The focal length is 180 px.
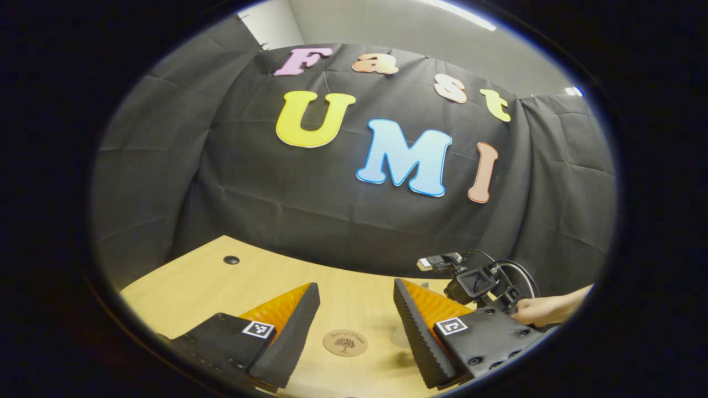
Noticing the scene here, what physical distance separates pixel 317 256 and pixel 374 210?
14.46 inches

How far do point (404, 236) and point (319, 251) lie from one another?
40.4cm

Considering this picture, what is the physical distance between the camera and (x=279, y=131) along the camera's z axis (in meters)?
0.756

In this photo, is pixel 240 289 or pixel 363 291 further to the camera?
pixel 363 291

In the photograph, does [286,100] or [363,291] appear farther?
[286,100]

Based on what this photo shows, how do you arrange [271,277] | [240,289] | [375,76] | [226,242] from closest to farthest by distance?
[240,289], [271,277], [226,242], [375,76]

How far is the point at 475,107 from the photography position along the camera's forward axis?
717 millimetres

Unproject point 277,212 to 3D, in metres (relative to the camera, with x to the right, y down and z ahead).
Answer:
(-0.373, 0.039, 0.790)

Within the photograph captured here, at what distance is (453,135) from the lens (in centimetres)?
74.5

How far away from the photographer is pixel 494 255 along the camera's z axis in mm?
790

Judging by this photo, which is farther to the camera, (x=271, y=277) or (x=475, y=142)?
(x=475, y=142)

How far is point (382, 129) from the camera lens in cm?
75.5

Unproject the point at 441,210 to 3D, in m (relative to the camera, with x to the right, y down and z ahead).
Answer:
(0.409, 0.027, 0.774)

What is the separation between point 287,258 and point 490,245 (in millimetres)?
1064

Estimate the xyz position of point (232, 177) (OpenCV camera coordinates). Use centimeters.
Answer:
(-66.1, -16.9, 77.8)

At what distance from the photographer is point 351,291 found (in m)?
0.520

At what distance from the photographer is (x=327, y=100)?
750 mm

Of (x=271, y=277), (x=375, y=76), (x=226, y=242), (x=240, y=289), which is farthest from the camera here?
(x=375, y=76)

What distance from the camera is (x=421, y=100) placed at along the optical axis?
735 millimetres

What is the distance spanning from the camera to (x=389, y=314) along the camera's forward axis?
422 millimetres

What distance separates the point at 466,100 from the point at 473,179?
55.8 cm

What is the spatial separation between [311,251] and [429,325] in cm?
79.6

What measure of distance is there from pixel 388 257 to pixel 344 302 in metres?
0.402
